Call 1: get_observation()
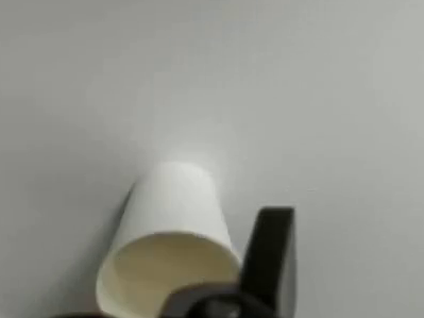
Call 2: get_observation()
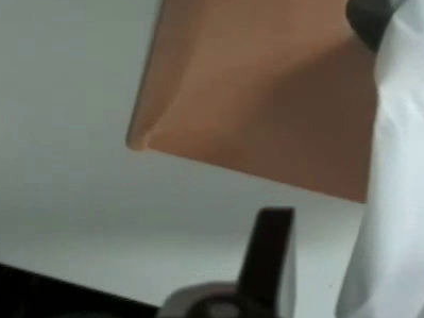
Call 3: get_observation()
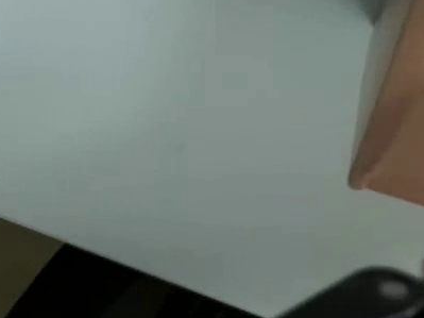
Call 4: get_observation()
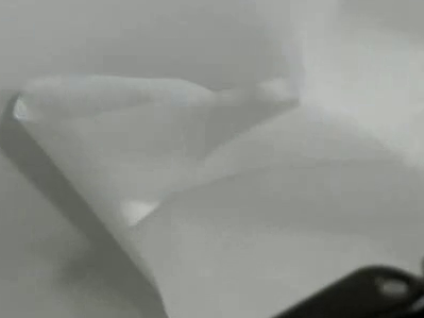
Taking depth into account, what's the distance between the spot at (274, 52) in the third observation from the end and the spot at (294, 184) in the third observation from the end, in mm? Approx. 40 millimetres.
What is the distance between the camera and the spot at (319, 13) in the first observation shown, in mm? Approx. 523 millimetres.
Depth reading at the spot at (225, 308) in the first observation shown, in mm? Approx. 117 millimetres.
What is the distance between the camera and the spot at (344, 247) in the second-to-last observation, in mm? Approx. 401 millimetres.
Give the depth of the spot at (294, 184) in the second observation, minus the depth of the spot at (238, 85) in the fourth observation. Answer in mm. -150 millimetres.
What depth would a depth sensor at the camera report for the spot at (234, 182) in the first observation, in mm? Approx. 581 millimetres.
